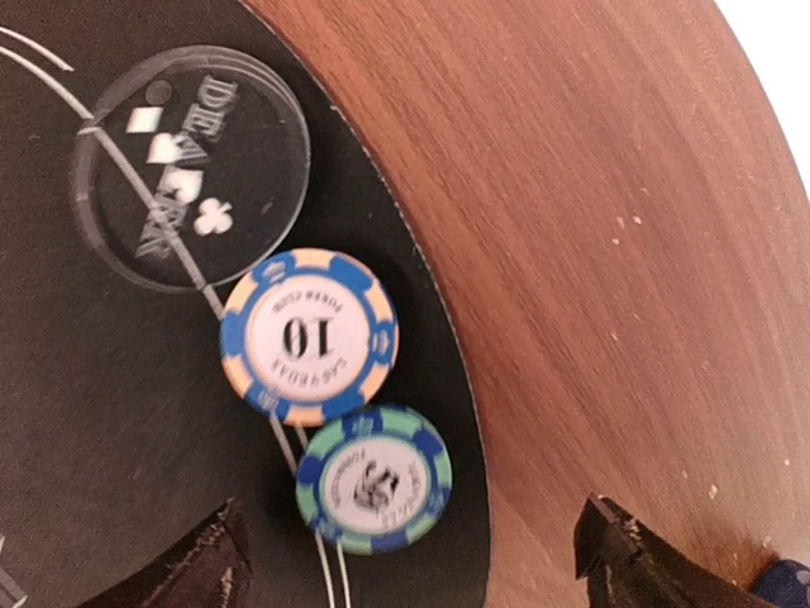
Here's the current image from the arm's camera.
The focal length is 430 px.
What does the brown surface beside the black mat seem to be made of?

It seems to be made of wood, or something with a wood-grain finish.

The blue-and-cream chip at [309, 336] sideways from the fingers: how far? Roughly is fine.

Close to 1 inch to the left.

What depth would a depth sensor at the camera report for the blue-and-cream chip at [309, 336]? Roughly is fine.

Its depth is about 4 inches.

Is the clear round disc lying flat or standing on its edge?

The clear disc is lying flat on the black surface.

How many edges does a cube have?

A cube has twelve edges.

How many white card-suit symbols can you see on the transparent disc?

There are four white card-suit symbols on it.

